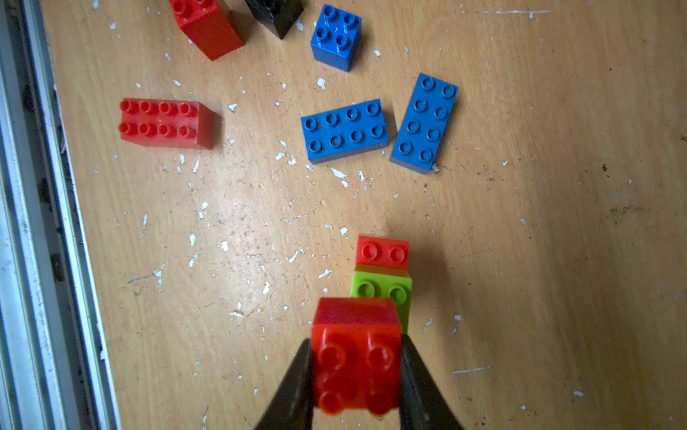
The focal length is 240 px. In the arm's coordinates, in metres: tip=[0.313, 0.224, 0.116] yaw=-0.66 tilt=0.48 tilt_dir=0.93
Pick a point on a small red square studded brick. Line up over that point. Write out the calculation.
Small red square studded brick: at (355, 358)
Going straight down, the gripper lands at: (348, 351)
Gap right in the picture: about 0.002 m
Gap up in the picture: about 0.005 m (measured in the arm's xy plane; from this camera angle, the point appears below the landing spot)
Picture right, in the arm's axes = (cos(yaw), sin(yaw)) = (cos(-0.66), sin(-0.66)) = (0.790, -0.613)
Picture up, in the arm's axes = (-sin(yaw), cos(yaw)) = (0.613, 0.790)
Move = gap right * picture right + gap up * picture up = 0.002 * (0.790, -0.613) + 0.005 * (0.613, 0.790) = (0.005, 0.003) m
Goal = tip + move = (0.313, 0.224) + (0.005, 0.003) = (0.318, 0.227) m
Distance to move = sqrt(0.005^2 + 0.003^2) = 0.006 m
Lined up before moving (within 0.02 m)? 0.006 < 0.02, so yes
